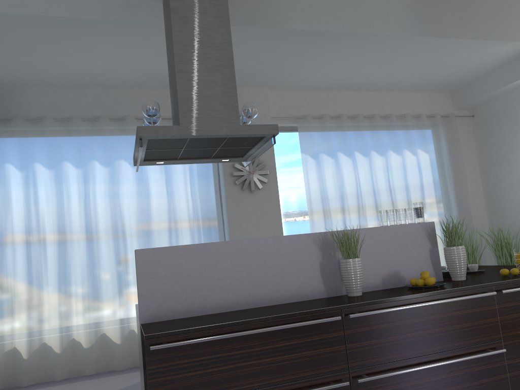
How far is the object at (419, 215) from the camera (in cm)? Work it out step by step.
Opposite edges: (418, 206), (420, 222)
Actual size ≈ 12.2 cm
Size in the image = √((420 - 418)² + (222 - 206)²) = 16 px
Focal length ≈ 450 px
Depth = focal length × actual size / size in the image = 450 × 12.2 / 16 = 343.1 cm
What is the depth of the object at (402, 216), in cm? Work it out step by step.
Opposite edges: (400, 208), (402, 224)
Actual size ≈ 11.9 cm
Size in the image = √((402 - 400)² + (224 - 208)²) = 16 px
Depth = focal length × actual size / size in the image = 450 × 11.9 / 16 = 334.7 cm
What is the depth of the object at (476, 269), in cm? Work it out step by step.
Opposite edges: (466, 270), (484, 270)
Actual size ≈ 15.0 cm
Size in the image = 484 - 466 = 18 px
Depth = focal length × actual size / size in the image = 450 × 15.0 / 18 = 375.0 cm
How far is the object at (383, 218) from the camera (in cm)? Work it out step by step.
Opposite edges: (381, 210), (383, 226)
Actual size ≈ 11.9 cm
Size in the image = √((383 - 381)² + (226 - 210)²) = 16 px
Depth = focal length × actual size / size in the image = 450 × 11.9 / 16 = 334.7 cm
